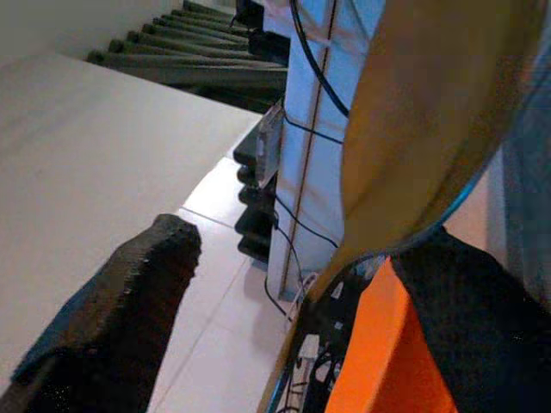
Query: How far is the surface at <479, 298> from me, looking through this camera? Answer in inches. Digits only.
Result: 2.7
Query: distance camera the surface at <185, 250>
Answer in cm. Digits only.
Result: 8.9
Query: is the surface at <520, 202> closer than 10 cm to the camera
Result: No
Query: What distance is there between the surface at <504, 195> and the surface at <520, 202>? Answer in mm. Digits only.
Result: 26
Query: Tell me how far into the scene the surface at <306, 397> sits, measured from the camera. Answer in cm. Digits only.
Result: 51.3
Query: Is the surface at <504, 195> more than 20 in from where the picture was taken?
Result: No
